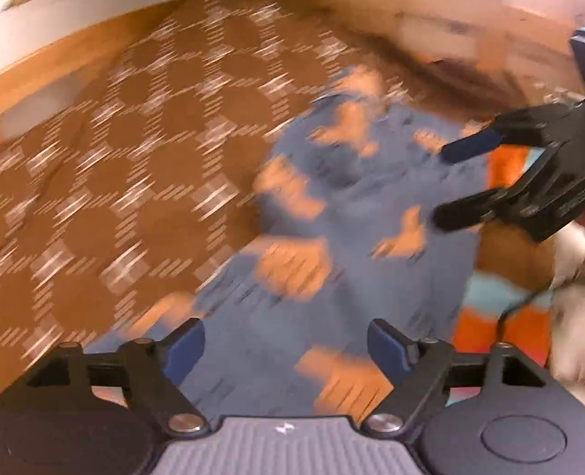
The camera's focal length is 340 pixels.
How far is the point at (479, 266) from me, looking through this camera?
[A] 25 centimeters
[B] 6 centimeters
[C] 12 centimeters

A

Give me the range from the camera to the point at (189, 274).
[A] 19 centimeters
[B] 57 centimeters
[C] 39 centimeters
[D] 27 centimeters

D

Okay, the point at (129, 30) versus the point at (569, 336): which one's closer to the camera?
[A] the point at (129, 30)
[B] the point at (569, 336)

B

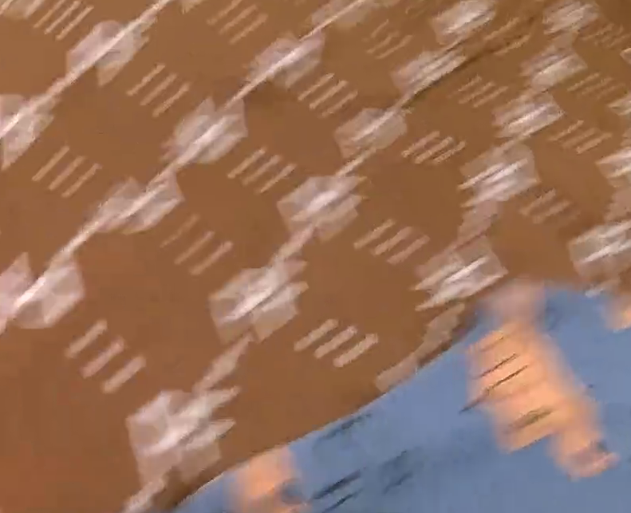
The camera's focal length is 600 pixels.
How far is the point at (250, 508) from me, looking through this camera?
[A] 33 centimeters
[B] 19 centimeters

B

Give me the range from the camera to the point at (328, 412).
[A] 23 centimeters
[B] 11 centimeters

A

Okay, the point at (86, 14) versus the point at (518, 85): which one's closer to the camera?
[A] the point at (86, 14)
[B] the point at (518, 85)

A

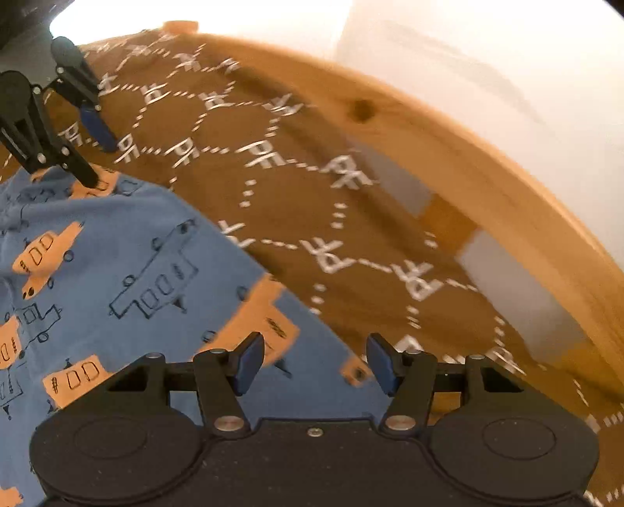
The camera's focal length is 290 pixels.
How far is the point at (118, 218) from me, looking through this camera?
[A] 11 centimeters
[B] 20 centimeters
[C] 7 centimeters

B

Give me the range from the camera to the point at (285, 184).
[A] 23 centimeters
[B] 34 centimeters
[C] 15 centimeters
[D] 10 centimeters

A

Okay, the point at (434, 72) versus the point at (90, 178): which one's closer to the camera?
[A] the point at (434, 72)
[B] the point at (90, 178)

B

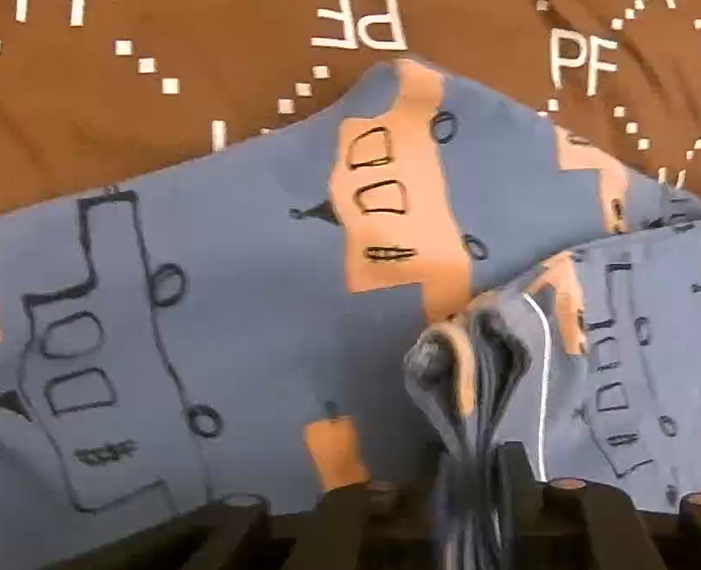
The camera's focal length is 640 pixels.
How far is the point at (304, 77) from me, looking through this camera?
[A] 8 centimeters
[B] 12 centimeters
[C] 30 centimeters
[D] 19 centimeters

D

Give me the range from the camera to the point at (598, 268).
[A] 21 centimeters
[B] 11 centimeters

A

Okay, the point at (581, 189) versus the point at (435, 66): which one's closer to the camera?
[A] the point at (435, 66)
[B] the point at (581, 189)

A

